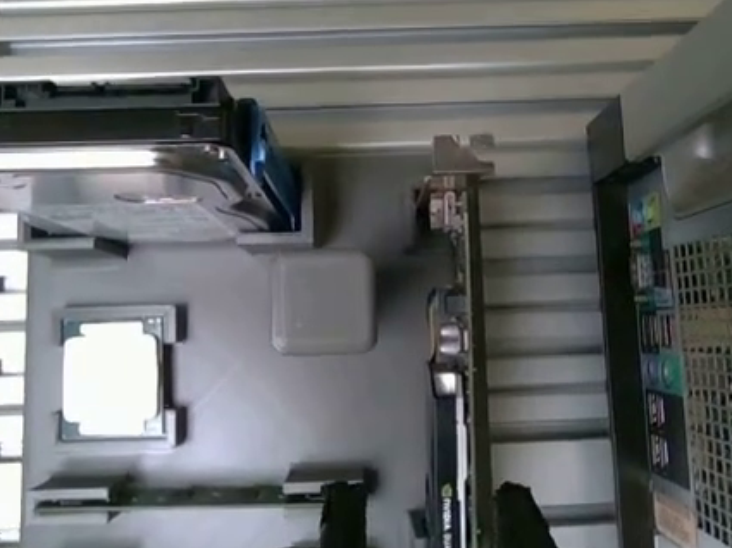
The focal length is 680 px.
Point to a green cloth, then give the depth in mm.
No green cloth in view.

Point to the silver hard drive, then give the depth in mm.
<85, 157>, 182 mm

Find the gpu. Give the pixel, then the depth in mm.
<448, 416>, 247 mm

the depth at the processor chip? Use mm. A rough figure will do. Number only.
306

